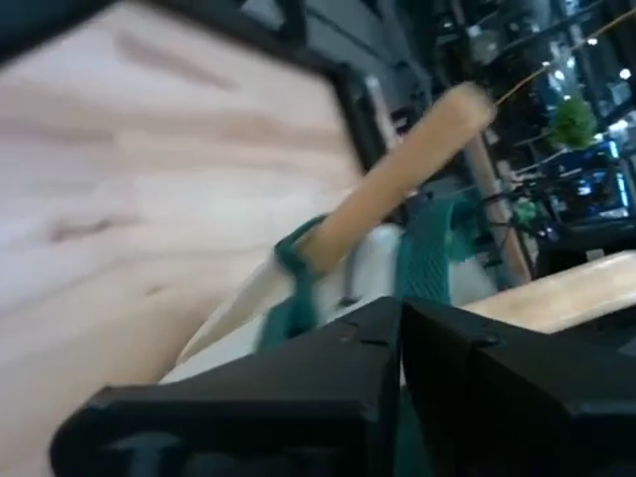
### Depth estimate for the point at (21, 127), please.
199 millimetres.

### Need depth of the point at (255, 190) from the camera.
323 millimetres.

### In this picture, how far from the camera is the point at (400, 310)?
92 millimetres.

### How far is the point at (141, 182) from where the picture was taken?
241 millimetres.

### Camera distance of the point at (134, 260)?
222 millimetres.

